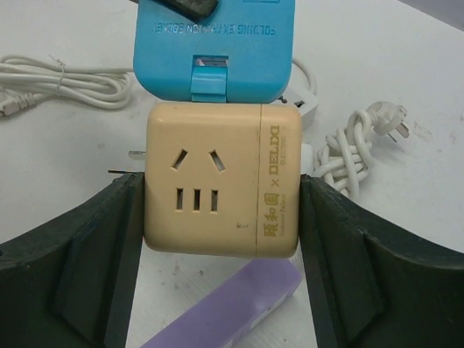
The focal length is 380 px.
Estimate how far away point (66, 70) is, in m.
0.418
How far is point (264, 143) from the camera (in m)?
0.133
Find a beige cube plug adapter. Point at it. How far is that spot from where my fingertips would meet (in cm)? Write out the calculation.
Where the fingertips would meet: pixel (220, 183), depth ≈ 14.9 cm
Beige cube plug adapter: pixel (221, 146), depth ≈ 13.4 cm
Forward = object depth − fingertip depth = 13.4 − 14.9 = -1.5 cm
Right of the fingertips ≈ 0.1 cm
Down from the fingertips ≈ -1.5 cm
Total distance = √(forward² + right² + down²) = √((-1.5)² + 0.1² + (-1.5)²) = 2.1 cm
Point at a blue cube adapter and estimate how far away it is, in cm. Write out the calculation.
Pixel: (214, 60)
Edge pixels: (136, 30), (292, 35)
Apparent span = √((292 − 136)² + (35 − 30)²) = 156 px
Actual span ≈ 6.5 cm
Depth = focal length × actual span ÷ apparent span = 380 × 6.5 ÷ 156 = 15.8 cm
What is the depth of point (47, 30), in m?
0.499
